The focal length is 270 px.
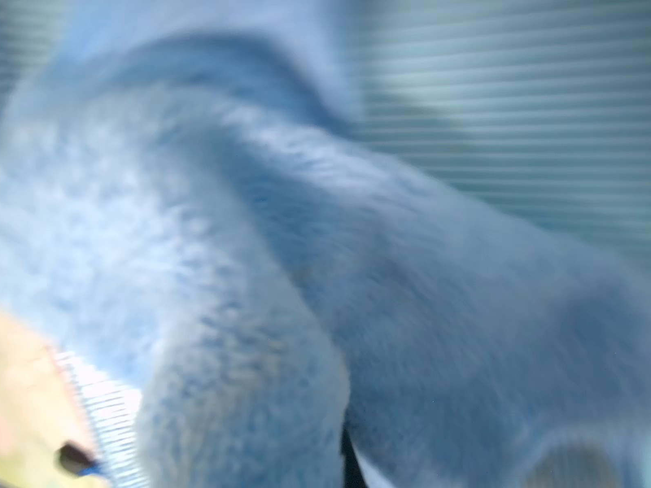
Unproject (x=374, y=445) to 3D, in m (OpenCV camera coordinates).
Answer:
(0.015, 0.060, 0.087)

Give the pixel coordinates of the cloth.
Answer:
[212,253]

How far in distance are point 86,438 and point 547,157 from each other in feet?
0.749

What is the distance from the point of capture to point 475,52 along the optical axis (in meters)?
0.064

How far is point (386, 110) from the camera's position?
6.7 centimetres

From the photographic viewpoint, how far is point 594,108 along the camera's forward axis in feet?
0.221

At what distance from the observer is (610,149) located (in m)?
0.069

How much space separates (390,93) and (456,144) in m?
0.020

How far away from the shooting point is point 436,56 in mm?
64

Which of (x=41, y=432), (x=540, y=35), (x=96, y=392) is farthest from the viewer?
(x=41, y=432)

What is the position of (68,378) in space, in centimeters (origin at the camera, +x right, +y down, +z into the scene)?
(-12.6, 6.2, 12.4)

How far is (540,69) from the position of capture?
0.065m

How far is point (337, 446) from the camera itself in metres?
0.078

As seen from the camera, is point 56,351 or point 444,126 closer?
point 444,126

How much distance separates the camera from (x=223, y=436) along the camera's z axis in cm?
7.2

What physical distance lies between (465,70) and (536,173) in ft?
0.098

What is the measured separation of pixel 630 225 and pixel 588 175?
1.7 cm
